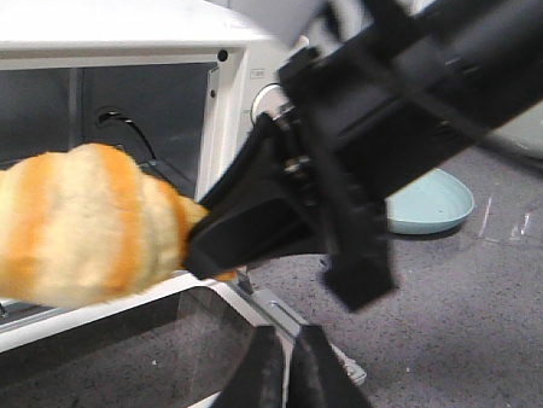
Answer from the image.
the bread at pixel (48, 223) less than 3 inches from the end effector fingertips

no

